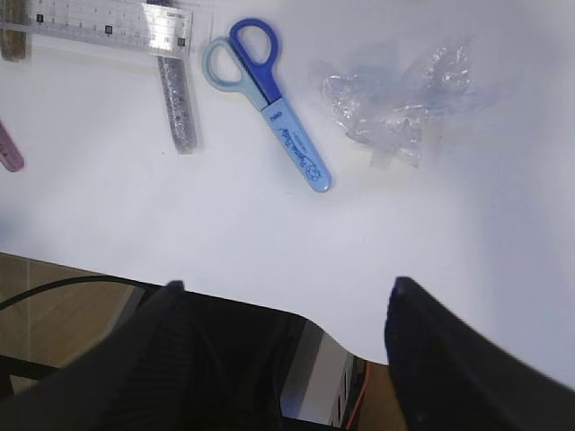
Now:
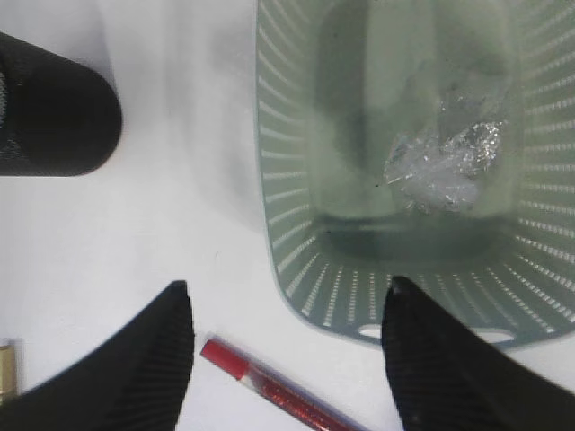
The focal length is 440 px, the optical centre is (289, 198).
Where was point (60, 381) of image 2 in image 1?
on the gripper
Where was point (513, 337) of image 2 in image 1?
out of view
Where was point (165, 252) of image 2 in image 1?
out of view
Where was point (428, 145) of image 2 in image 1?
out of view
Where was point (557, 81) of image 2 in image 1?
out of view
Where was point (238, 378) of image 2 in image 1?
out of view
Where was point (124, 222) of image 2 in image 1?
out of view
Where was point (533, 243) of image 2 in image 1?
out of view
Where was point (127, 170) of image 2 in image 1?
out of view
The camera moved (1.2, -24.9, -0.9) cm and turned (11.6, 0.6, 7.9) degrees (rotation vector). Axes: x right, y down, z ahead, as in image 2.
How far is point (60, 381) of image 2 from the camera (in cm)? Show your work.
Same point in image 1: it moves with the camera, so can't triangulate
Depth: about 7.3 cm
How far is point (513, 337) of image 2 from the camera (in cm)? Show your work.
Same point in image 1: out of view, so can't triangulate
Depth: about 19.9 cm
